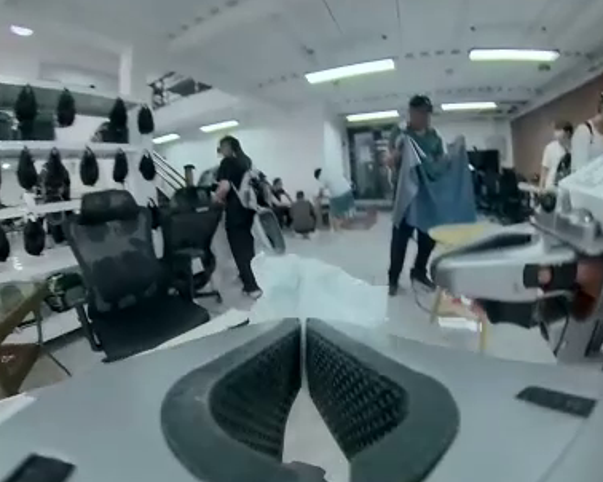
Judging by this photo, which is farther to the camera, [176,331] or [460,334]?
[460,334]

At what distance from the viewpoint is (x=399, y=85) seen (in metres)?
4.015

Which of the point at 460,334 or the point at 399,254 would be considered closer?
the point at 460,334

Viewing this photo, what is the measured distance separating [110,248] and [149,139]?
1271 mm

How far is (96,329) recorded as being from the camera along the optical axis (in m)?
1.030

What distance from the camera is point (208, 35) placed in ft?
6.479

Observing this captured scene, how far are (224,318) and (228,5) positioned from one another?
2.846m

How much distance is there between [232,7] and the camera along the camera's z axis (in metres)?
1.702

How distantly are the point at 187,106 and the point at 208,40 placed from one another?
2.713 meters

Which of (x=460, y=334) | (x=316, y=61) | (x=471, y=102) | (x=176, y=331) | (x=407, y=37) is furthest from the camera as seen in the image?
(x=471, y=102)

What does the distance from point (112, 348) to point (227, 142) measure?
1.864 metres

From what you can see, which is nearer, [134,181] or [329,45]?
[134,181]

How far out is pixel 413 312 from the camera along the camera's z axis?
1883 mm

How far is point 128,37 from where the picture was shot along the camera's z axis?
1.696 meters

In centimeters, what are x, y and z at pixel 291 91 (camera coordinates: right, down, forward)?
(-21.2, -302.3, 430.0)

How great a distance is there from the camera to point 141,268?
4.334ft

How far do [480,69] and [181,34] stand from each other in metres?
4.769

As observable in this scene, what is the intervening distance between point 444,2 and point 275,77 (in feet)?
9.570

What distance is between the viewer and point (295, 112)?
4.789 metres

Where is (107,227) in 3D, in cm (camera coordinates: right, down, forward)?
(-110.9, -4.1, 116.8)

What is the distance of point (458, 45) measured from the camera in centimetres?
236.6

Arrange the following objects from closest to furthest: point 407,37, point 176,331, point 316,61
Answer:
point 176,331
point 407,37
point 316,61

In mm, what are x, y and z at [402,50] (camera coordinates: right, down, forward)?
(1507, -2716, 2672)
